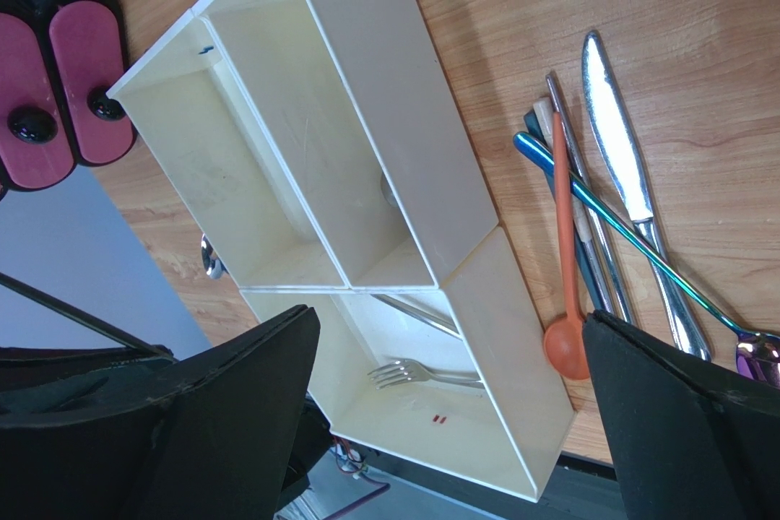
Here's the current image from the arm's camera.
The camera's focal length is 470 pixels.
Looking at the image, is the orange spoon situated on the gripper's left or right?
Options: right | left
right

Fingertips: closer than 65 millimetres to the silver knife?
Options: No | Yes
No

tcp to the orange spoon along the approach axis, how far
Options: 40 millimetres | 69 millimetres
69 millimetres

